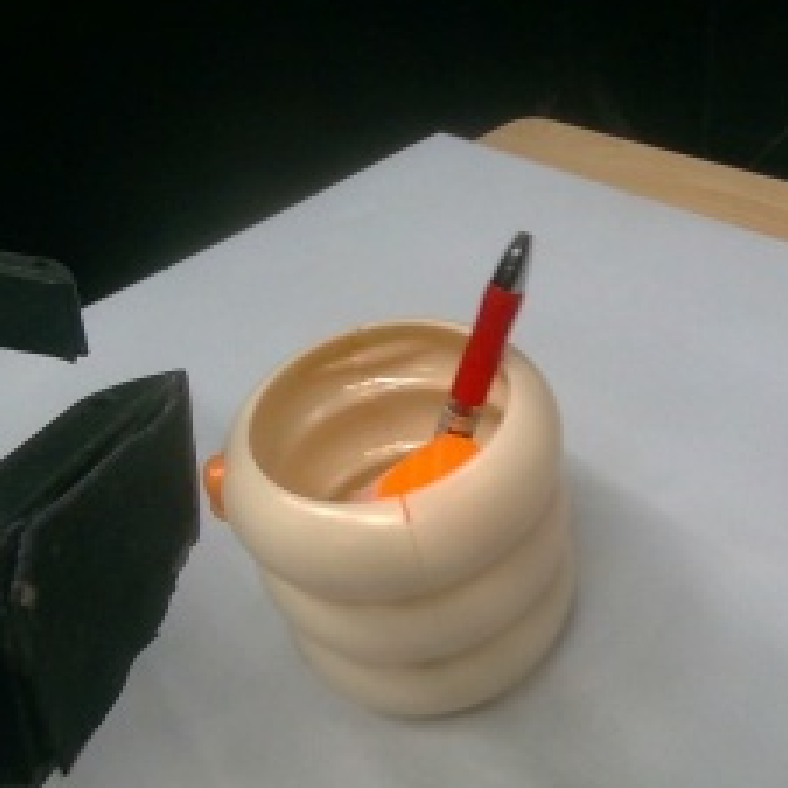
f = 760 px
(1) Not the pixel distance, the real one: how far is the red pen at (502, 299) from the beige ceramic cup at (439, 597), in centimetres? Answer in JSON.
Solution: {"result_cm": 8}
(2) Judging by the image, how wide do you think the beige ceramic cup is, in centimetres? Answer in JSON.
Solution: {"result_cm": 10}
